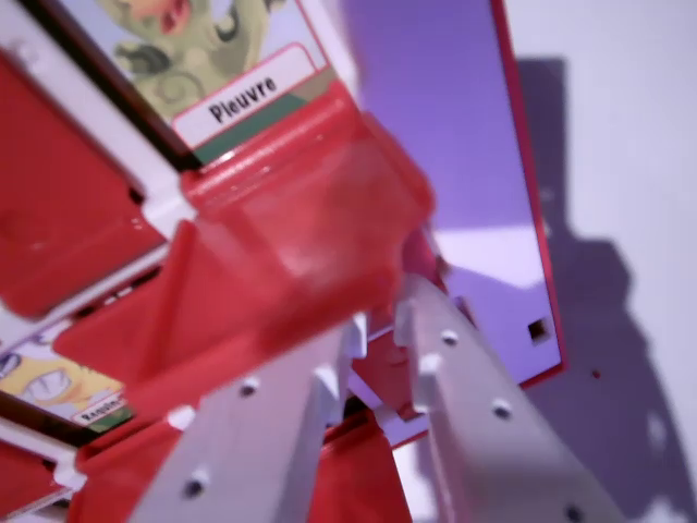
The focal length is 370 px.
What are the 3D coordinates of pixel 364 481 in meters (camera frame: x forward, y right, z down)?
(0.091, 0.003, 0.056)

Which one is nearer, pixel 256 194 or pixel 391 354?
pixel 256 194

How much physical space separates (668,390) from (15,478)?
0.17m

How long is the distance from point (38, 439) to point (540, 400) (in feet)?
0.42

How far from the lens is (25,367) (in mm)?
72

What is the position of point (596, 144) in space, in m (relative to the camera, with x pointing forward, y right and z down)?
(0.115, 0.074, -0.031)

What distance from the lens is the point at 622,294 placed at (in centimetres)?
11.1

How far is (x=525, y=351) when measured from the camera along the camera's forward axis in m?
0.10

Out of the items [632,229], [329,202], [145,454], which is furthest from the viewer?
[632,229]

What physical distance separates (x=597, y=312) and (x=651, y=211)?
0.110 ft

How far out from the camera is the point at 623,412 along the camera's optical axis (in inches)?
4.33

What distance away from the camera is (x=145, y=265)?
0.182 feet

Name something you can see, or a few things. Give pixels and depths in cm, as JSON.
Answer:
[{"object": "red-edged board", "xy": [522, 195], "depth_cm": 6.7}, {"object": "picture card", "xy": [208, 67], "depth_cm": 5.0}]

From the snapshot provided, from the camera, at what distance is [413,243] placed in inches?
2.57

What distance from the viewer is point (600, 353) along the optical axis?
112 millimetres

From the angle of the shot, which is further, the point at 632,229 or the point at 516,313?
the point at 632,229

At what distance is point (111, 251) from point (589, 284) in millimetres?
121

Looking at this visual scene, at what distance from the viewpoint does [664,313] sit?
11.0 cm
